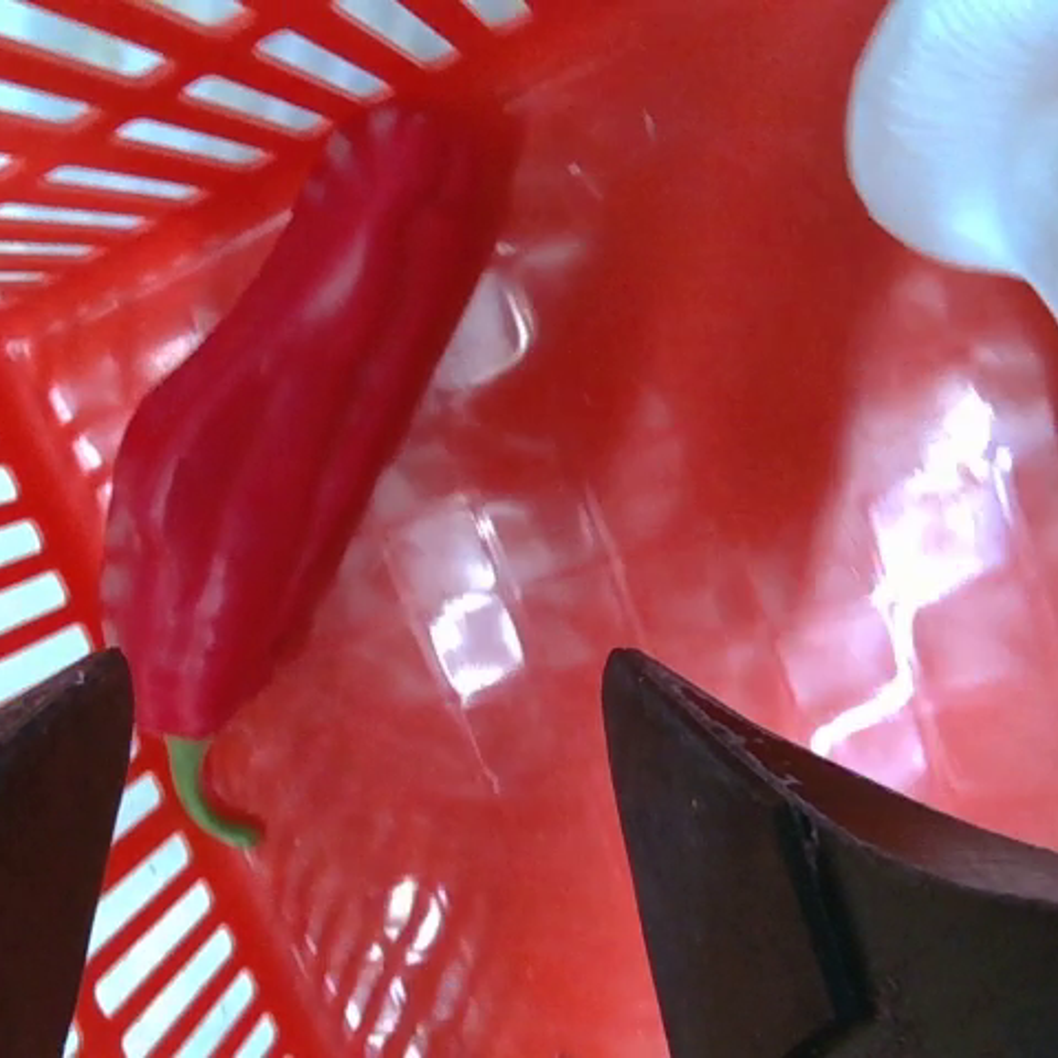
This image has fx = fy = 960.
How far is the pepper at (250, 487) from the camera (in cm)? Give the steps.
Physical size ≈ 14.0 cm
Opposite edges: (153, 732), (403, 103)
Size in pixels = sqrt((403 - 153)^2 + (732 - 103)^2) = 677 px
Distance = focal length * physical size / size in pixels = 960 * 14.0 / 677 = 19.9 cm
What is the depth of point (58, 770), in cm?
11.3
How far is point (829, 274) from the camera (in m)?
0.169
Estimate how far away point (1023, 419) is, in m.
0.165
